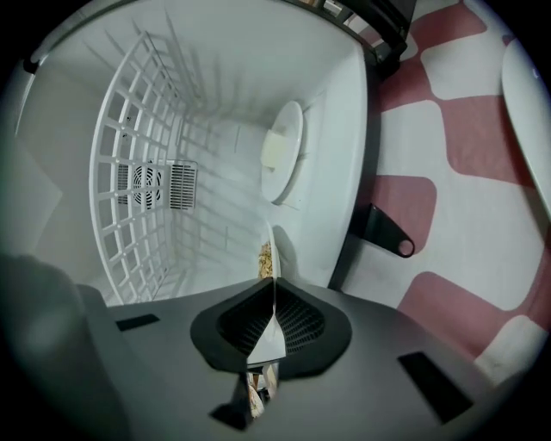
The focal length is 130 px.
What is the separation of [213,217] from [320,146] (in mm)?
236

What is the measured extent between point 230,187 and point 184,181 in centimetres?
9.4

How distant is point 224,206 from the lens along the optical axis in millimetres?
260

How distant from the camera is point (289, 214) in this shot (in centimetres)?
16.5

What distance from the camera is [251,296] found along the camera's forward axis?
0.254ft

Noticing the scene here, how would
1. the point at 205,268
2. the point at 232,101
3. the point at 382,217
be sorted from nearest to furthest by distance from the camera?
1. the point at 382,217
2. the point at 232,101
3. the point at 205,268

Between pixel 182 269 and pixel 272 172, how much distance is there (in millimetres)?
283

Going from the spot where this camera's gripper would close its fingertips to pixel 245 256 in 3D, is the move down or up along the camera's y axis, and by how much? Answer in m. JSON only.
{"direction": "down", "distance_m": 0.042}

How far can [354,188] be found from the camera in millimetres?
87

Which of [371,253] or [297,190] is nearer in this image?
[371,253]

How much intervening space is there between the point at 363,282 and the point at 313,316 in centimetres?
9.0

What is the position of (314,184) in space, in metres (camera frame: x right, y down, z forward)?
(0.038, -0.031, 0.123)

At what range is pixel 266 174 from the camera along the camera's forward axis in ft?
0.79

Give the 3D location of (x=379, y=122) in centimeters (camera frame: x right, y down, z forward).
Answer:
(8.9, -8.1, 8.0)

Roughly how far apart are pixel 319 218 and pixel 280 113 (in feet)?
0.63

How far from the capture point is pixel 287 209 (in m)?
0.17

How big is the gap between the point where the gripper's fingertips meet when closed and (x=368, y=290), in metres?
0.11

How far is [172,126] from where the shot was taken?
0.18 metres

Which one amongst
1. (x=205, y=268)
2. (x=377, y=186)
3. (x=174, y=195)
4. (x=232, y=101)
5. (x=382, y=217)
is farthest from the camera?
(x=205, y=268)

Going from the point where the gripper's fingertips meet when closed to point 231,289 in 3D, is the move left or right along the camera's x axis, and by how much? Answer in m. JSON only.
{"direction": "left", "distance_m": 0.024}

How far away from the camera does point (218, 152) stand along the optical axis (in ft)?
0.76

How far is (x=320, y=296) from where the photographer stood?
2.96 inches

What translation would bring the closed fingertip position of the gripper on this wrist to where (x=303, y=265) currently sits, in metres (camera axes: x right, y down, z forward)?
(0.036, -0.002, 0.022)

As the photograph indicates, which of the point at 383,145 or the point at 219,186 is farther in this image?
the point at 219,186

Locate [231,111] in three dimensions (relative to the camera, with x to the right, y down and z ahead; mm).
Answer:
(-87, -204, 207)

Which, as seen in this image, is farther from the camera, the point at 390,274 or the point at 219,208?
the point at 219,208

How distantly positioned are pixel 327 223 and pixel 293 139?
11.3 cm
